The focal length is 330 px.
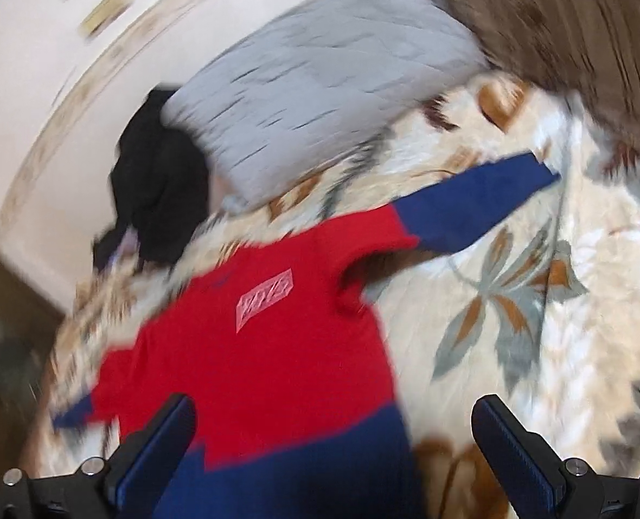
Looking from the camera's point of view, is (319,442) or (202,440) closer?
(319,442)

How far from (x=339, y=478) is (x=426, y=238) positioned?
9.22 inches

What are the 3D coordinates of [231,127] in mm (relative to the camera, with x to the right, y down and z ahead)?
(-164, -249, 575)

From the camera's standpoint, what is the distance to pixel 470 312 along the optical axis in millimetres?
259

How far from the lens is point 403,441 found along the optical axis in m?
0.204

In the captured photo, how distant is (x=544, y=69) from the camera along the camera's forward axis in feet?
1.330

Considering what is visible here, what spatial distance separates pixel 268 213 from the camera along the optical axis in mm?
585

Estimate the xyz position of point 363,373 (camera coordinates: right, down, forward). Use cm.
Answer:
(3.7, 9.5, 26.7)

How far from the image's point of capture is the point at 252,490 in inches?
9.11

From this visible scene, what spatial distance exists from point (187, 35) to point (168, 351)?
85.9 cm

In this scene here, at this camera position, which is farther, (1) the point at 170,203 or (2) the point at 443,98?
(1) the point at 170,203

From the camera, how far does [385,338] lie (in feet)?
0.958

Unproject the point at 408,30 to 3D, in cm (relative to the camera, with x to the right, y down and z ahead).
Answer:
(15.8, -44.1, 50.6)

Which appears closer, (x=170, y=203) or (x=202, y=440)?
(x=202, y=440)

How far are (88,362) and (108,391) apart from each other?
254 millimetres

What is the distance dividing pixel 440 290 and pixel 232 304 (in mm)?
284

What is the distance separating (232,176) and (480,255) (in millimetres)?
439

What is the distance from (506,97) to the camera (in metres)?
0.411

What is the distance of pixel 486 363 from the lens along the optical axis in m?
0.220

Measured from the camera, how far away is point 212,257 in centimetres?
59.0

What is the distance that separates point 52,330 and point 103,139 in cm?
87.0

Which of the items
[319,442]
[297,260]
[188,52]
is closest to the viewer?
[319,442]

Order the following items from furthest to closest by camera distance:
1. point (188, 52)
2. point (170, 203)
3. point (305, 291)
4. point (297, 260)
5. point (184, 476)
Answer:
1. point (188, 52)
2. point (170, 203)
3. point (297, 260)
4. point (305, 291)
5. point (184, 476)
